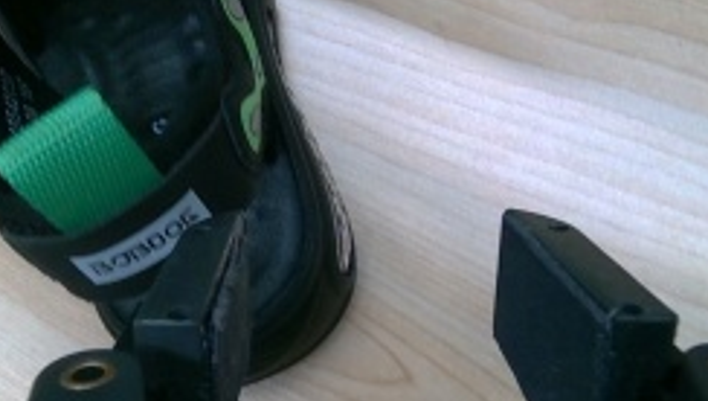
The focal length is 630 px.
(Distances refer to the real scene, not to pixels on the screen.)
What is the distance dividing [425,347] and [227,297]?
4.20 inches

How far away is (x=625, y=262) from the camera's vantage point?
0.584 feet

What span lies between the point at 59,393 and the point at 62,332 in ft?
0.445

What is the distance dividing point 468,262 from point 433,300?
0.015m

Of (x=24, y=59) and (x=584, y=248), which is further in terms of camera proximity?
(x=24, y=59)

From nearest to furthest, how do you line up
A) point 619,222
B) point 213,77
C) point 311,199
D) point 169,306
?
1. point 169,306
2. point 213,77
3. point 311,199
4. point 619,222

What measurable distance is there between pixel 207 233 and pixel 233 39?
0.173ft

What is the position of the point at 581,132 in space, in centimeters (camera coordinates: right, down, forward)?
(6.7, -2.0, 19.0)

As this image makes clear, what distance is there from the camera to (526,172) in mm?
188

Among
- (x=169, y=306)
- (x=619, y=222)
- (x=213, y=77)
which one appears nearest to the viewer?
(x=169, y=306)

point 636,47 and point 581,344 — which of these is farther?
point 636,47

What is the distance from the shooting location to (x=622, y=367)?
0.073 meters

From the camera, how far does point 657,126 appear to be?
189mm

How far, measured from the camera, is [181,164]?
10.7cm

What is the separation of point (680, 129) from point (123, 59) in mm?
164

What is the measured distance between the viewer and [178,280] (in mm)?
78

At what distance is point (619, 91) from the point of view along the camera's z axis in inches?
7.59

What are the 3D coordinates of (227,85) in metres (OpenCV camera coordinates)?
(-0.025, -0.023, 0.125)

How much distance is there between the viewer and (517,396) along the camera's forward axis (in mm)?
170

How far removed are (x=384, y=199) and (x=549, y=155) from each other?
0.050 meters

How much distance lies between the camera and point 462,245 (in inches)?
7.19

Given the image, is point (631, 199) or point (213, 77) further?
point (631, 199)

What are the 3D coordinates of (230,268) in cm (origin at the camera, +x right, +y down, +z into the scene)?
(-1.7, 0.9, 8.5)
